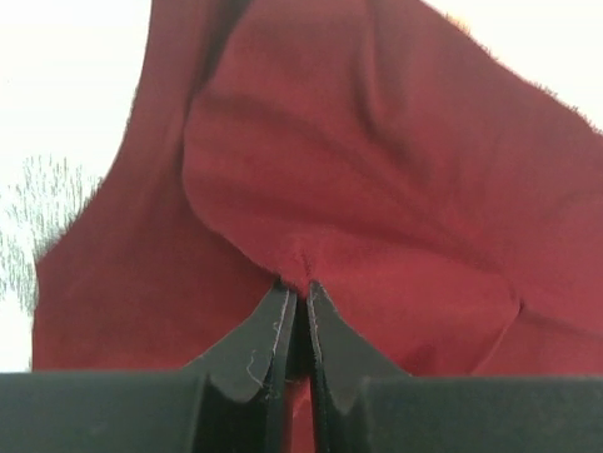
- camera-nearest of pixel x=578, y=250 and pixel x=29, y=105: Pixel x=29, y=105
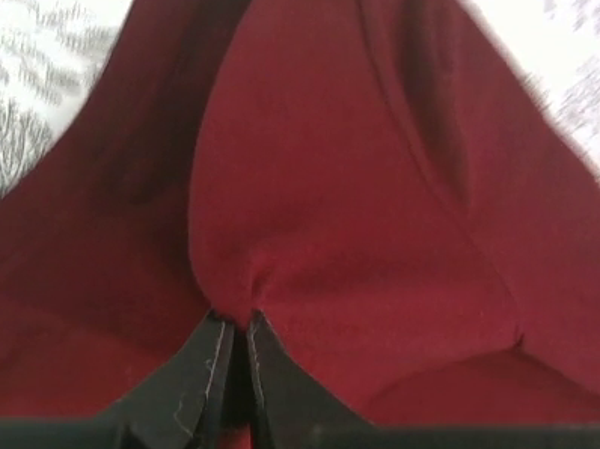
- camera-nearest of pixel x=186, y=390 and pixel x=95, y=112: Pixel x=186, y=390
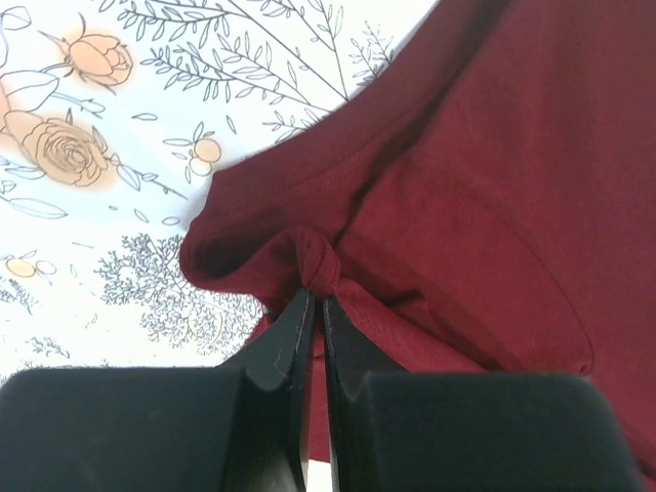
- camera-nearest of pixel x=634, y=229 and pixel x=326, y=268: Pixel x=326, y=268
